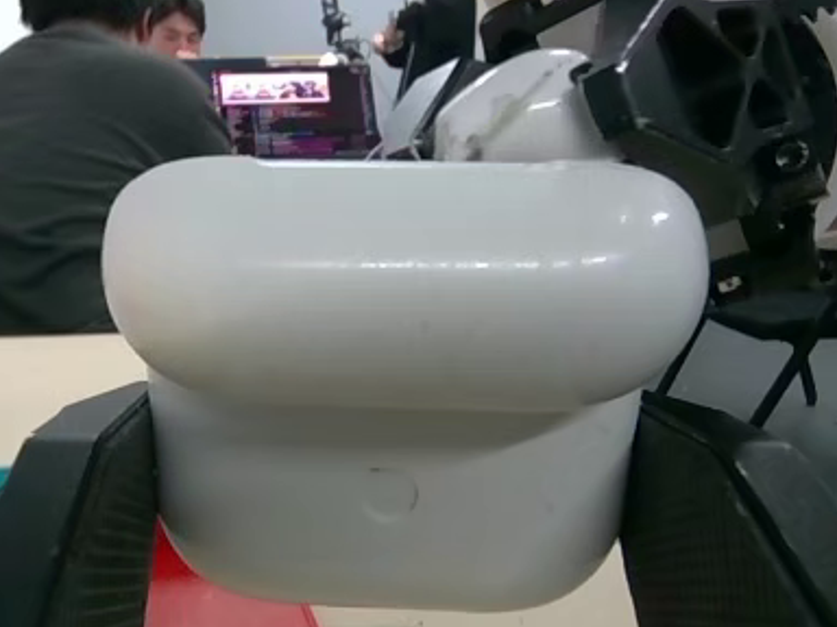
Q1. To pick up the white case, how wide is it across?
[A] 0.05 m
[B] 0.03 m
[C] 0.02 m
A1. [A] 0.05 m

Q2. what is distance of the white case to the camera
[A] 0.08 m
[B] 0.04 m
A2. [A] 0.08 m

